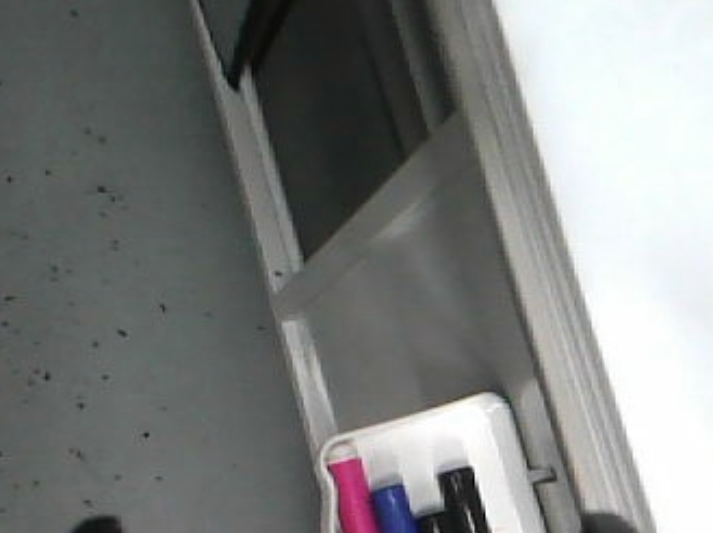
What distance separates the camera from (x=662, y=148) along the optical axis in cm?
29.2

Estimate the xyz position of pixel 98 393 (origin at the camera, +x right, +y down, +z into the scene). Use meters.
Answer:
(-0.260, 0.128, 1.068)

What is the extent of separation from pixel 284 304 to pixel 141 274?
17.58 inches

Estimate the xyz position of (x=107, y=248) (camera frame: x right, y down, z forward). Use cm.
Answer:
(-25.9, -1.9, 110.7)

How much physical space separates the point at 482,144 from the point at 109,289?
2.734ft

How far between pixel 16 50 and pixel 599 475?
98.8cm

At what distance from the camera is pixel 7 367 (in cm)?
105.1

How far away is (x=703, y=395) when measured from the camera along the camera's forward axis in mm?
287

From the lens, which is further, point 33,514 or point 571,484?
point 33,514

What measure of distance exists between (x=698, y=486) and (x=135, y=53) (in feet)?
3.249

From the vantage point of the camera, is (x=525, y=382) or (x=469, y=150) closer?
(x=469, y=150)

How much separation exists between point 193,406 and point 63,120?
0.333m

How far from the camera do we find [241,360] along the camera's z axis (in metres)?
1.113

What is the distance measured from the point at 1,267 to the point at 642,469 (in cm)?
89.6

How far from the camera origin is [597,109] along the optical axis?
303 millimetres

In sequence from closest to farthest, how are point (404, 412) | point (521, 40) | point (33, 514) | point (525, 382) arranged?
1. point (521, 40)
2. point (525, 382)
3. point (404, 412)
4. point (33, 514)

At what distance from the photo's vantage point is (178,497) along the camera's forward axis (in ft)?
3.488

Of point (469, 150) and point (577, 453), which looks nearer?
point (577, 453)

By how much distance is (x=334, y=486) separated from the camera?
42.9 centimetres

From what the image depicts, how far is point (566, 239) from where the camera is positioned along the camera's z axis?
307 mm

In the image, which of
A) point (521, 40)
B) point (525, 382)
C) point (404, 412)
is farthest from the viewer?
point (404, 412)

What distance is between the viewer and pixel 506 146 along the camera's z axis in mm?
315

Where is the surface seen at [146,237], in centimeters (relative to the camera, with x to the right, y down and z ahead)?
(-22.1, -3.1, 112.1)
